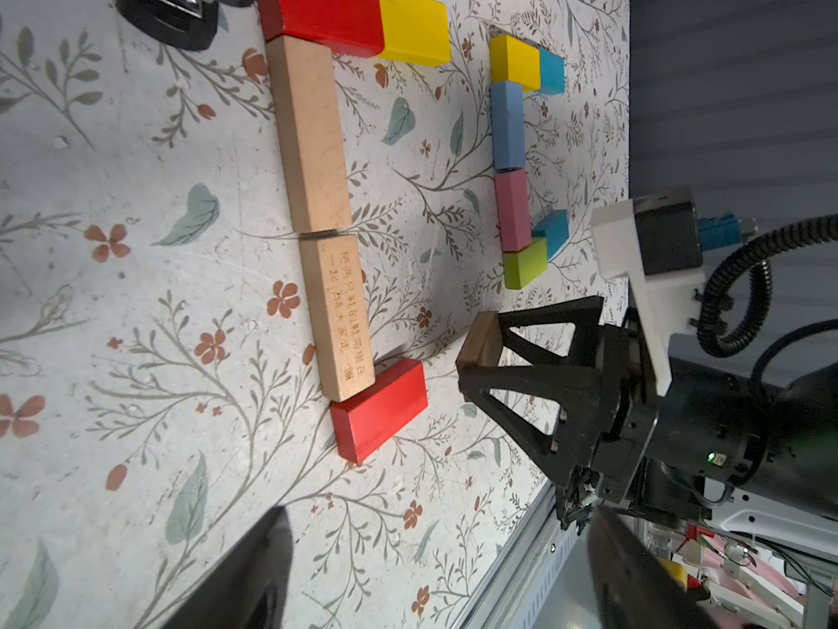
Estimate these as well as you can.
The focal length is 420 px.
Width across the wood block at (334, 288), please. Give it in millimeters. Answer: 27 millimetres
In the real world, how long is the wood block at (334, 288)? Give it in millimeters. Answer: 74 millimetres
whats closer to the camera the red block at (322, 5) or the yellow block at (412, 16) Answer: the red block
